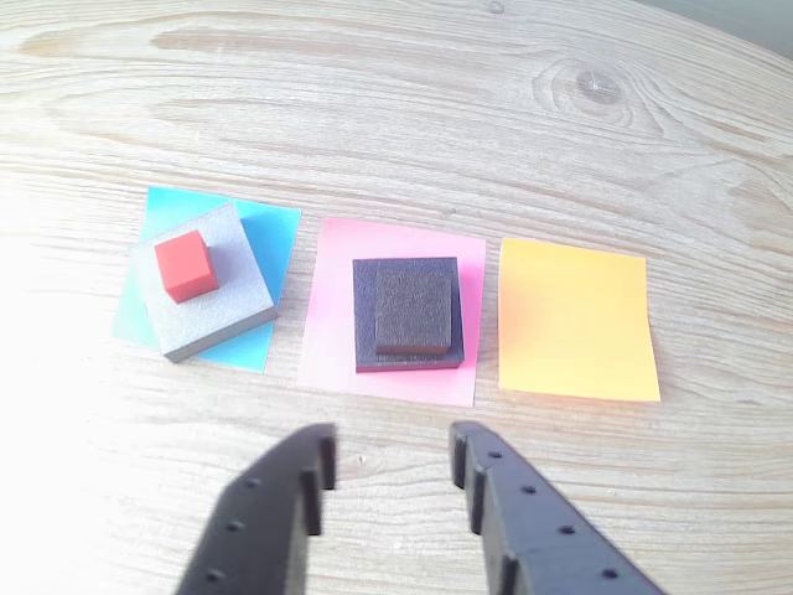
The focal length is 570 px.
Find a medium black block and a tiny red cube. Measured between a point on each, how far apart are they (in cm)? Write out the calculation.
Medium black block: pixel (367, 317), depth ≈ 31.9 cm
Tiny red cube: pixel (187, 265), depth ≈ 30.6 cm
Difference across the image ≈ 10.6 cm
Depth difference = 31.9 - 30.6 = 1.3 cm
Total distance = sqrt(difference across the image^2 + depth difference^2) = sqrt(10.6^2 + 1.3^2) = 10.7 cm
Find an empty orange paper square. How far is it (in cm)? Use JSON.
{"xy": [576, 319], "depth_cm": 34.3}
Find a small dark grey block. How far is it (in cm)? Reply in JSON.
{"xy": [414, 310], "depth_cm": 31.2}
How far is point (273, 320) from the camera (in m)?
0.34
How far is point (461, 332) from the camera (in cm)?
32.4
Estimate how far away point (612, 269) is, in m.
0.36
